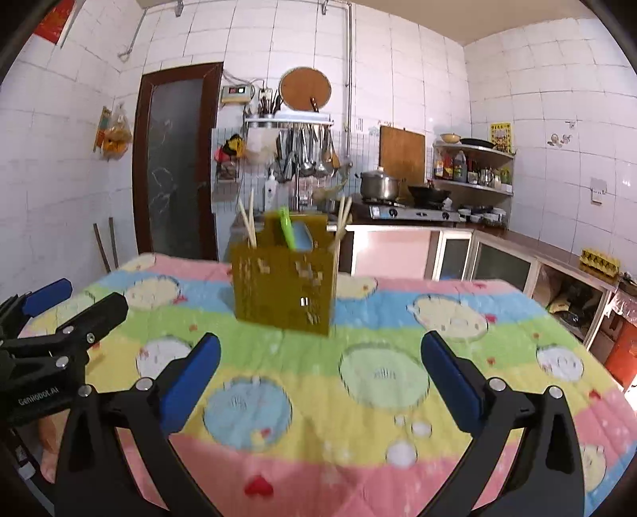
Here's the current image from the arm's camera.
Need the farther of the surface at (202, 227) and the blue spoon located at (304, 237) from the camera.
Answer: surface at (202, 227)
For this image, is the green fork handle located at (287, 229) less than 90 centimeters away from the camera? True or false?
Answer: true
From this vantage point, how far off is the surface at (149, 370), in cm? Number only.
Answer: 24.1
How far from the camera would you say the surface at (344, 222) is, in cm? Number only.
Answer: 38.4
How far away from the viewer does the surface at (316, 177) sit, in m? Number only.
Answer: 1.584
